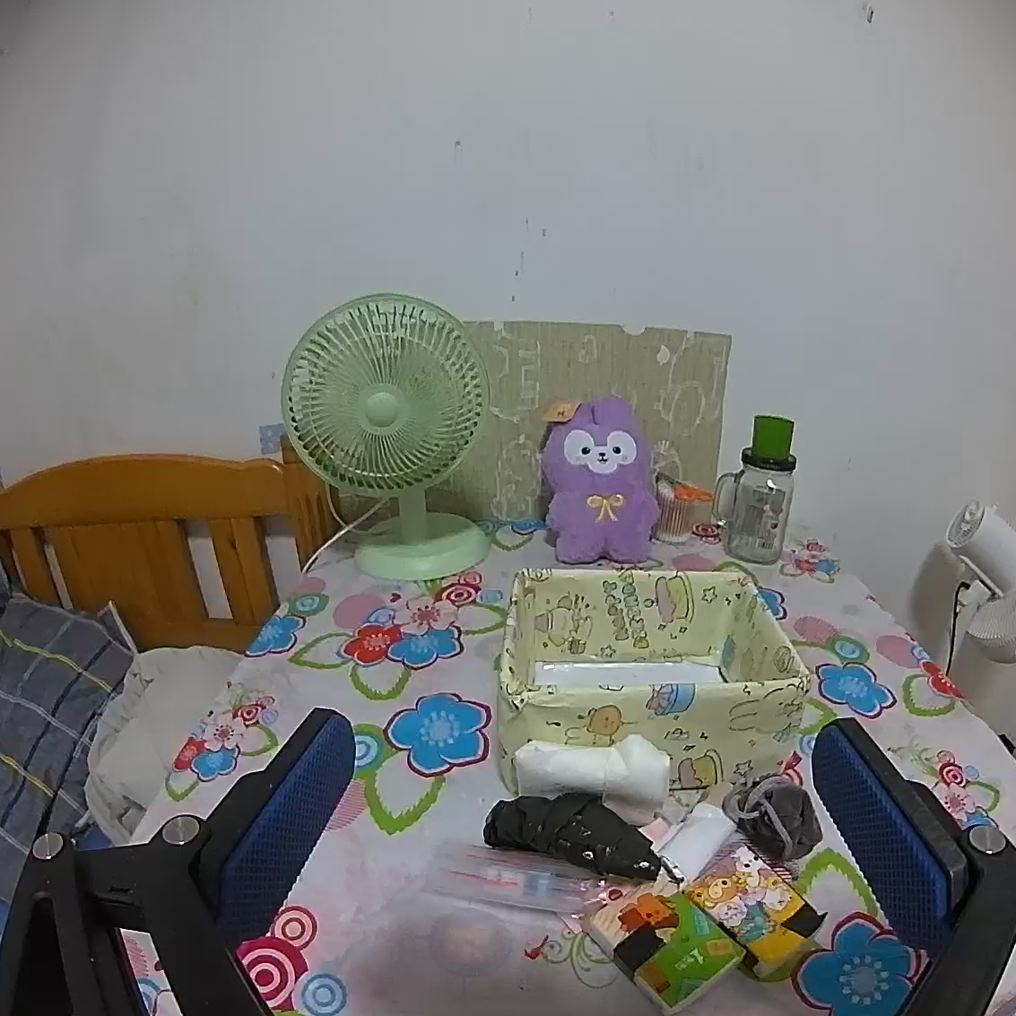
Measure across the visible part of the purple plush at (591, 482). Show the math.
True size: about 12.9 cm
Edge pixels: (549, 487), (650, 477)
Apparent size = sqrt((650 - 549)^2 + (487 - 477)^2) = 101 px
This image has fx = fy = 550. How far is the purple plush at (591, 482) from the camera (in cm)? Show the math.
Depth = focal length * true size / apparent size = 550 * 12.9 / 101 = 70.2 cm
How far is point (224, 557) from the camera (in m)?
0.766
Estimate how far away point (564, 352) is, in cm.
71.7
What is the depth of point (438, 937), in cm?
25.2
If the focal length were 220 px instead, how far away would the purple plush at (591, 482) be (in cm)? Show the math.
Depth = focal length * true size / apparent size = 220 * 12.9 / 101 = 28.1 cm
